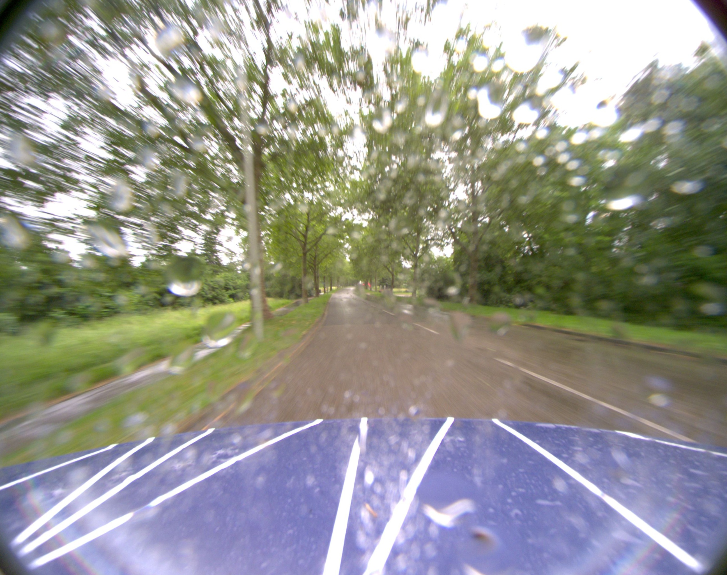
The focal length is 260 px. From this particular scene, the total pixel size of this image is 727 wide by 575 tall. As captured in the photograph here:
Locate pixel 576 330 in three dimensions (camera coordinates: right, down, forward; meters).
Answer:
(6.40, 1.21, 7.72)

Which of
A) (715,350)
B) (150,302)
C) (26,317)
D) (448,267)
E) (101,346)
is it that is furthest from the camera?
(448,267)

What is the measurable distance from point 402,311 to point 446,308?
3060mm

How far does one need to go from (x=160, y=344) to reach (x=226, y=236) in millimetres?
10256

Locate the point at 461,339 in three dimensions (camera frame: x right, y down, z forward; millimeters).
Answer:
(2859, 1463, 7545)

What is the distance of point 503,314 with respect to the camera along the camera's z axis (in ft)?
37.1

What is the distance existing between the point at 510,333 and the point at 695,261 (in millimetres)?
6255

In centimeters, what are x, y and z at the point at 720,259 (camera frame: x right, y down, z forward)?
(1205, -103, 864)

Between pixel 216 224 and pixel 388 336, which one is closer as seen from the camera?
pixel 216 224

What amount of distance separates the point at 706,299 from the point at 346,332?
14.0m

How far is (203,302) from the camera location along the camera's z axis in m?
35.7

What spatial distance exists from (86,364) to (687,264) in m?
22.4

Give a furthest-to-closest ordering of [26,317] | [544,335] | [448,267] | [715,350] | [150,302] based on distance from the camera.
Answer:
1. [448,267]
2. [150,302]
3. [26,317]
4. [544,335]
5. [715,350]

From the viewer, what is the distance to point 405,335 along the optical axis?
329 inches

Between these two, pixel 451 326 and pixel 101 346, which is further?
pixel 101 346

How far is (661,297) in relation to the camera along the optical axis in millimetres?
11290

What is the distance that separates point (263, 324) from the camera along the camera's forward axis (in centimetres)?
1035

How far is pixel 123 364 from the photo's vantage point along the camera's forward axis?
10.7 metres

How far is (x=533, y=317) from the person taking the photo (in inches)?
390

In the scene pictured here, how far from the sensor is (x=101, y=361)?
10.4 meters

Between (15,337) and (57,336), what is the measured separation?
156 centimetres

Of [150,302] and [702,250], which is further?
[150,302]

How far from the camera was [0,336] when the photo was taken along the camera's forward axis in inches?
559
